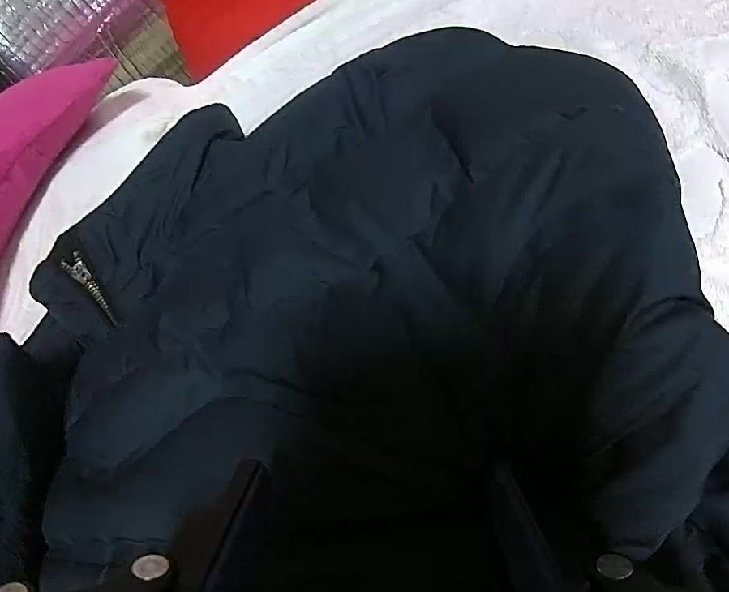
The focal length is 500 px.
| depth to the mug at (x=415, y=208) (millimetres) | not found |
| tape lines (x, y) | no tape lines visible |
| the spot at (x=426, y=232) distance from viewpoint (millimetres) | 152 |
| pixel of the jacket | (x=409, y=256) |
